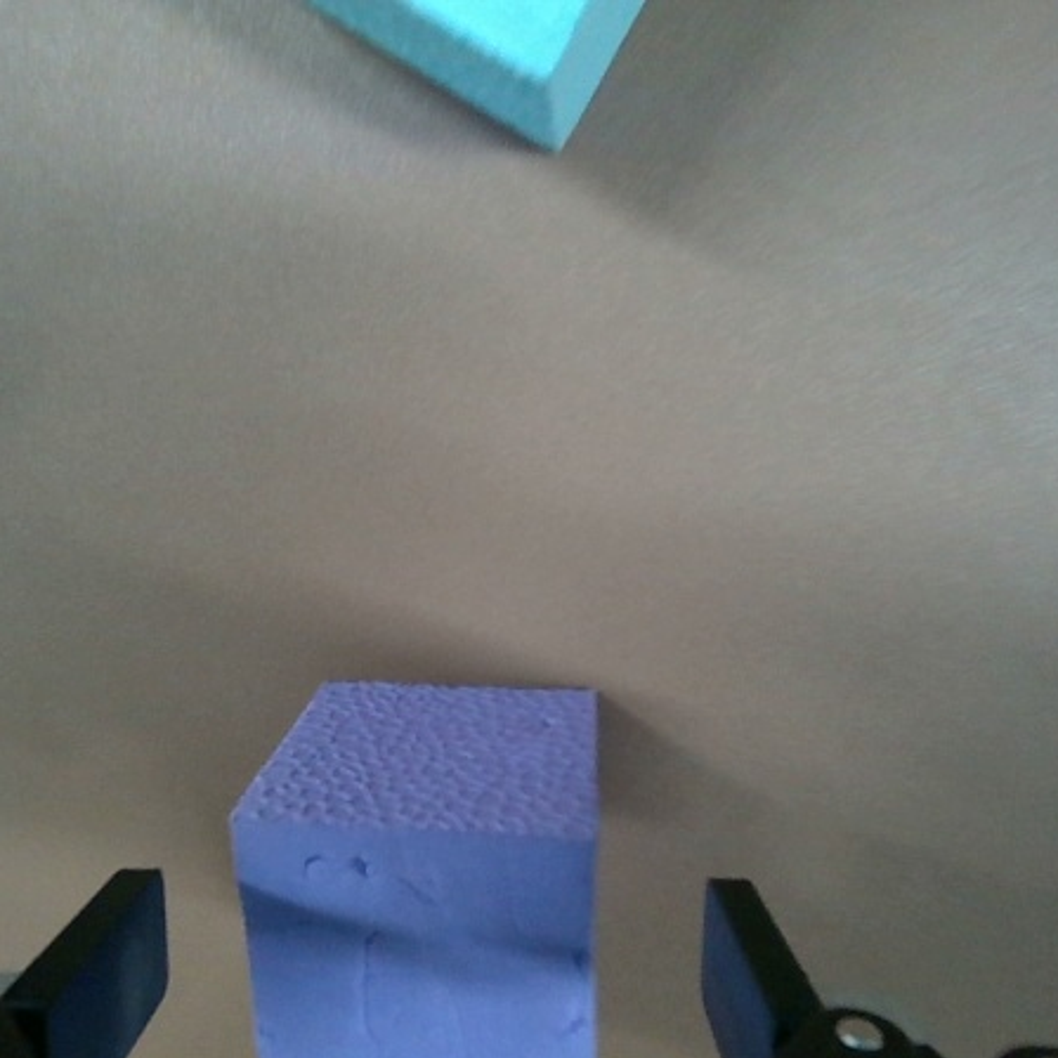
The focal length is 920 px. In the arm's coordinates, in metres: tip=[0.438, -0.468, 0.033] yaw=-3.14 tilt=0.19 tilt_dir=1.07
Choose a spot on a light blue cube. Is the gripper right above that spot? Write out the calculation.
Light blue cube: pixel (525, 60)
Spot straight below the gripper: (436, 922)
Error right in the picture ≈ 0.018 m
Error up in the picture ≈ 0.134 m
Picture right, in the arm's axes = (cos(yaw), sin(yaw)) = (cos(-3.14), sin(-3.14)) = (-1.000, -0.002)
Picture up, in the arm's axes = (-sin(yaw), cos(yaw)) = (0.002, -1.000)
Move = error right * picture right + error up * picture up = 0.018 * (-1.000, -0.002) + 0.134 * (0.002, -1.000) = (-0.018, -0.134) m
Goal = tip + move = (0.438, -0.468) + (-0.018, -0.134) = (0.420, -0.602) m
Length of the move = sqrt((-0.018)^2 + (-0.134)^2) = 0.135 m
Lined up (within 0.02 m)? 0.135 >= 0.02, so no
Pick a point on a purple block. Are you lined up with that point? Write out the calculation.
Purple block: pixel (416, 832)
Spot straight below the gripper: (436, 922)
Error right in the picture ≈ 0.001 m
Error up in the picture ≈ 0.029 m
Picture right, in the arm's axes = (cos(yaw), sin(yaw)) = (cos(-3.14), sin(-3.14)) = (-1.000, -0.002)
Picture up, in the arm's axes = (-sin(yaw), cos(yaw)) = (0.002, -1.000)
Move = error right * picture right + error up * picture up = 0.001 * (-1.000, -0.002) + 0.029 * (0.002, -1.000) = (-0.001, -0.029) m
Goal = tip + move = (0.438, -0.468) + (-0.001, -0.029) = (0.437, -0.497) m
Length of the move = sqrt((-0.001)^2 + (-0.029)^2) = 0.029 m
Lined up (within 0.02 m)? 0.029 >= 0.02, so no
